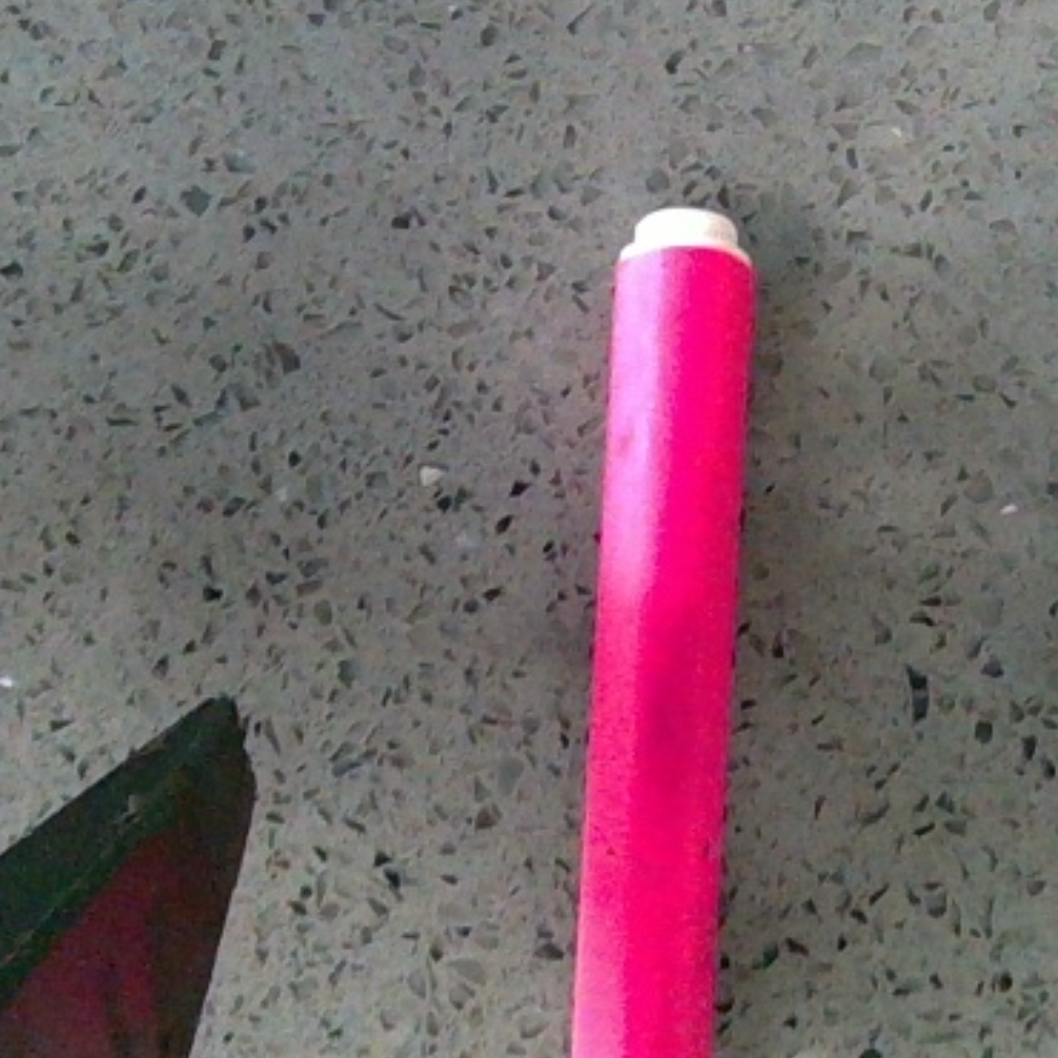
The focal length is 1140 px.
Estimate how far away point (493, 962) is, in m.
0.127
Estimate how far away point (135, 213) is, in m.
0.143
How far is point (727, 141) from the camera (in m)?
0.136
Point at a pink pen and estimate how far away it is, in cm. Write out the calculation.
Pixel: (667, 590)
Edges: (597, 679), (731, 687)
Span in the image = √((731 − 597)² + (687 − 679)²) = 134 px
Physical span ≈ 1.4 cm
Distance = focal length × physical span ÷ span in the image = 1140 × 1.4 ÷ 134 = 11.9 cm
